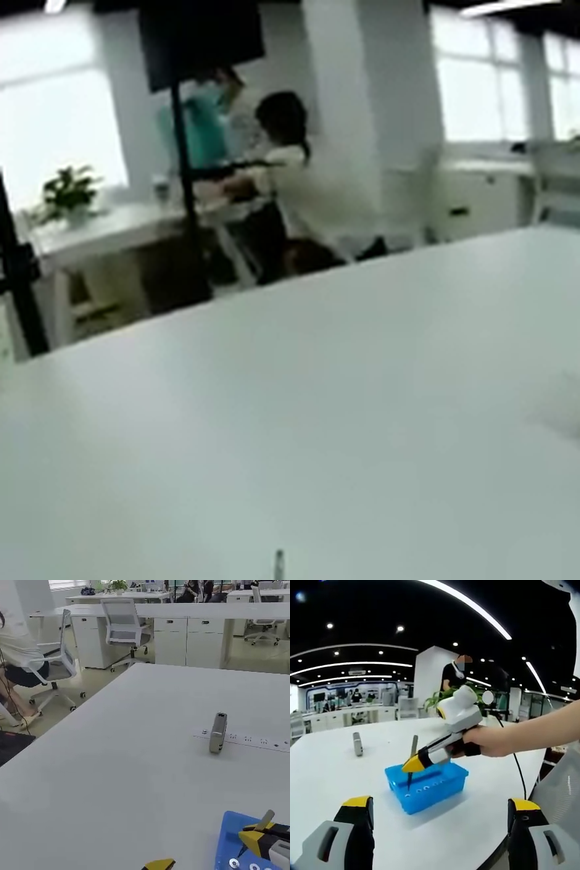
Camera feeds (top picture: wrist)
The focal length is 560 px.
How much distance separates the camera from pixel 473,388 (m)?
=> 0.403 m
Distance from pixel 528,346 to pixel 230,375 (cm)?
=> 26.8 cm
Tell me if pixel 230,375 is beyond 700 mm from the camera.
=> no
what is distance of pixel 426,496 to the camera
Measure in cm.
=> 28.1 cm
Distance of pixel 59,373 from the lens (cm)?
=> 55.9 cm
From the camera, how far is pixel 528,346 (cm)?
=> 46.9 cm
